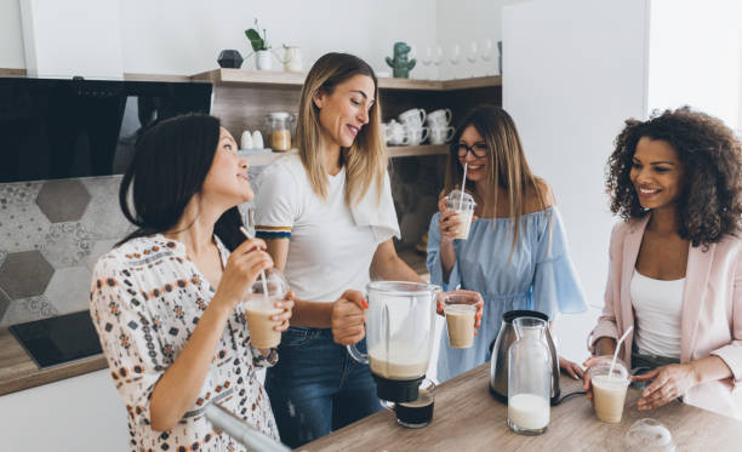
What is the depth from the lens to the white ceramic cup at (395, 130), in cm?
327.7
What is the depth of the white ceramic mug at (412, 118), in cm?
337.5
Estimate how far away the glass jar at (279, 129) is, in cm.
282.8
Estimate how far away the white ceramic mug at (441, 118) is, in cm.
347.3
